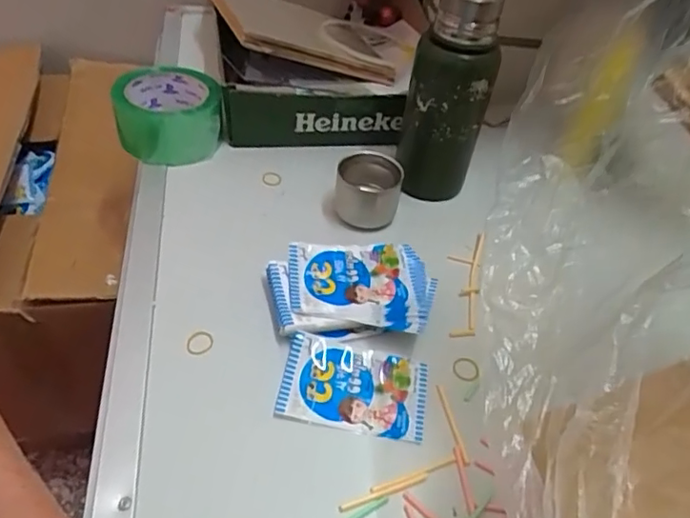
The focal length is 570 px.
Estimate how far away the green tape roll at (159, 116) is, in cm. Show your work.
Edges: (113, 112), (221, 112)
Actual size ≈ 11.1 cm
Apparent size = 221 - 113 = 108 px
Distance from the camera = focal length × actual size / apparent size = 570 × 11.1 / 108 = 58.6 cm
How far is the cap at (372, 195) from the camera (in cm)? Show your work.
Edges: (368, 150), (368, 230)
Actual size ≈ 7.5 cm
Apparent size = 230 - 150 = 80 px
Distance from the camera = focal length × actual size / apparent size = 570 × 7.5 / 80 = 53.4 cm
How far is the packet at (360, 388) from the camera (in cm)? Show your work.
Edges: (283, 373), (425, 404)
Actual size ≈ 10.5 cm
Apparent size = √((425 - 283)² + (404 - 373)²) = 145 px
Distance from the camera = focal length × actual size / apparent size = 570 × 10.5 / 145 = 41.3 cm
